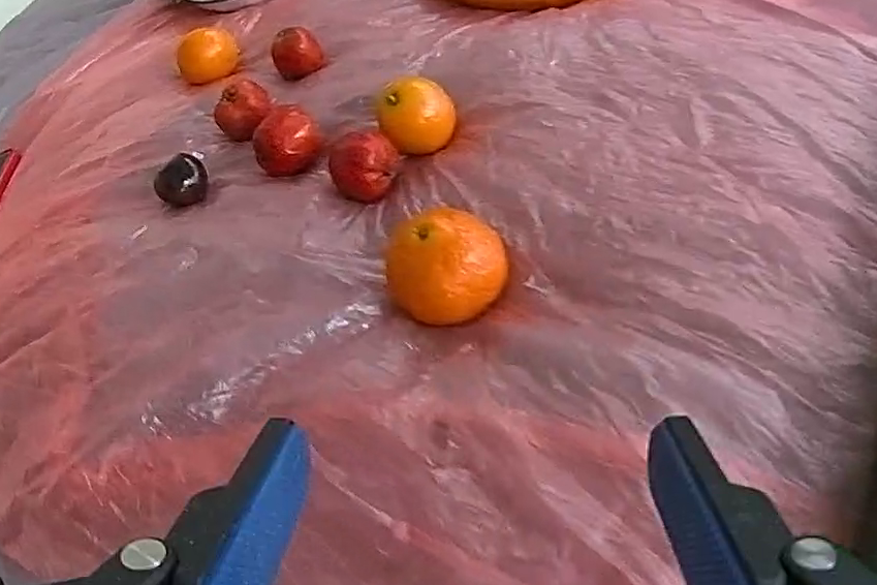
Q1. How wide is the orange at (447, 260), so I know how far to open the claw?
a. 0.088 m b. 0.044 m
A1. b

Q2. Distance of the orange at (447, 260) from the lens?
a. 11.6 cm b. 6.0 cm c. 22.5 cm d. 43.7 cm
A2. c

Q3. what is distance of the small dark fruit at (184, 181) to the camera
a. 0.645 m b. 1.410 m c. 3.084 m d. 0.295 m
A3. d

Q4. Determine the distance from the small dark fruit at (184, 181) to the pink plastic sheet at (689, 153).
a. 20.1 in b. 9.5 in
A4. b

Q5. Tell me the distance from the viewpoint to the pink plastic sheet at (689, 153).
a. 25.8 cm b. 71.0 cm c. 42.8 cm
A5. a

